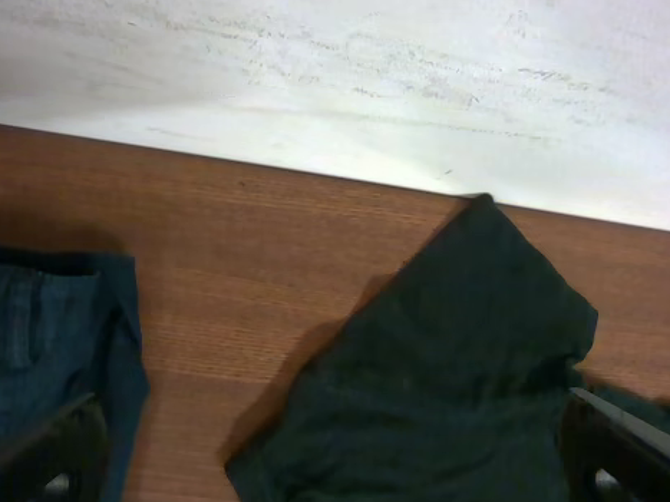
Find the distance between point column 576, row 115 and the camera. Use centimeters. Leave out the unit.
24.7
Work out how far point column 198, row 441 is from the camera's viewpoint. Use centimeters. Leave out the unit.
28.2
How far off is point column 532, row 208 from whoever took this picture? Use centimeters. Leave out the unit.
36.3
